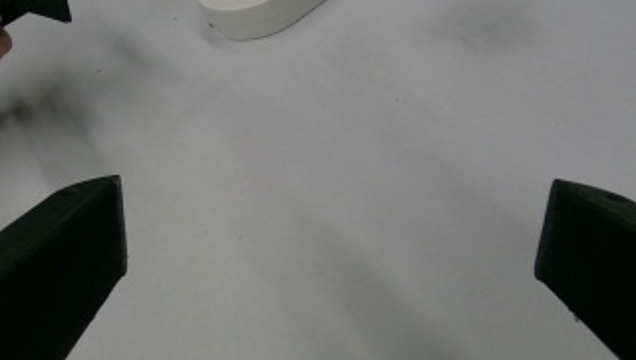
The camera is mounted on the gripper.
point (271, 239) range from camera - 9.3 inches.
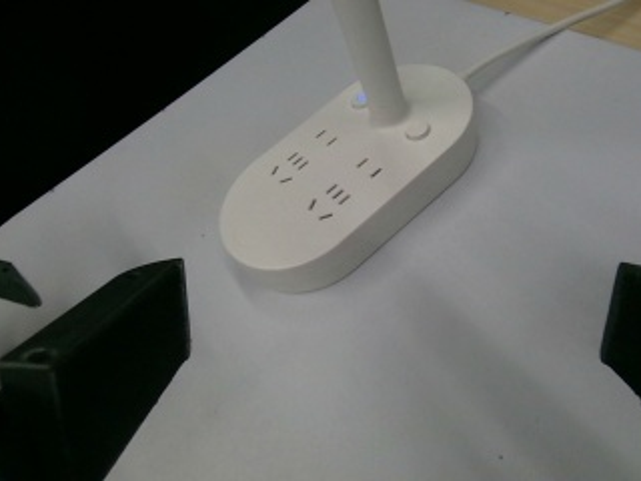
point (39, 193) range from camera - 18.2 inches.
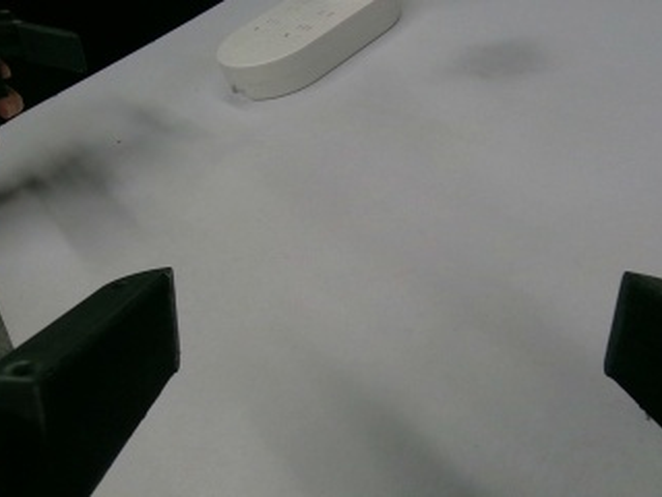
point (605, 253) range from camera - 7.4 inches.
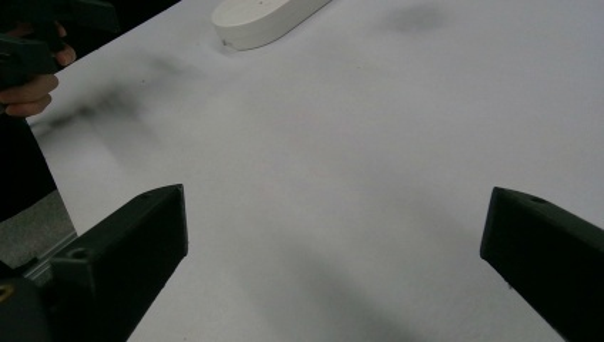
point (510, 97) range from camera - 8.2 inches.
